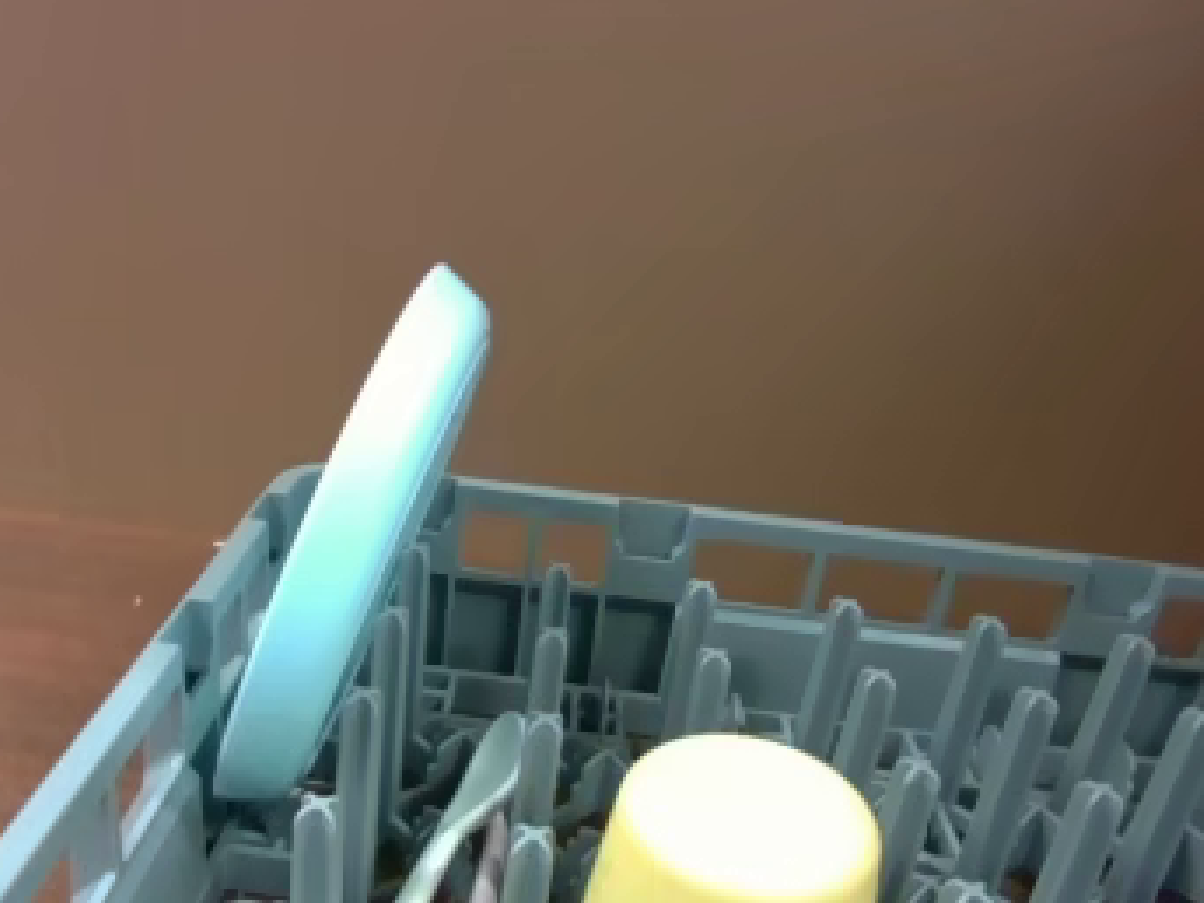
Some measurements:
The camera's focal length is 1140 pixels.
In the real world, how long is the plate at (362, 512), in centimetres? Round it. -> about 15 cm
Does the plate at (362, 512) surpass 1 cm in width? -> yep
